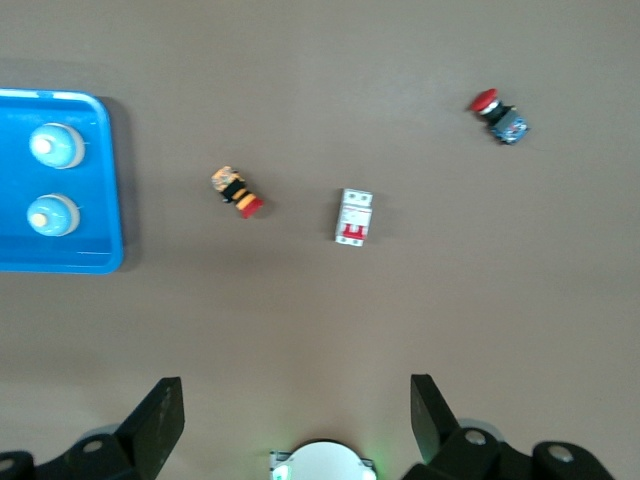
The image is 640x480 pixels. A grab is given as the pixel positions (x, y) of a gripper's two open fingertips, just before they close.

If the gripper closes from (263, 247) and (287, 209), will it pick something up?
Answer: No

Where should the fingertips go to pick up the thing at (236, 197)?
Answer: [[223, 204], [252, 178]]

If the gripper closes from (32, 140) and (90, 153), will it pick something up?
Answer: Yes

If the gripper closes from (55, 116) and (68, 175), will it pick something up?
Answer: Yes

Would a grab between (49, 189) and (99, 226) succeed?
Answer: No

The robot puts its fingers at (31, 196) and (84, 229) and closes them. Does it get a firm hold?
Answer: Yes

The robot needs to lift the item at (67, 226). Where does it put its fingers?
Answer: [[45, 187], [70, 239]]

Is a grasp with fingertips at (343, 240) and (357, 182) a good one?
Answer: Yes

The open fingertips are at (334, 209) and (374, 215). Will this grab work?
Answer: Yes

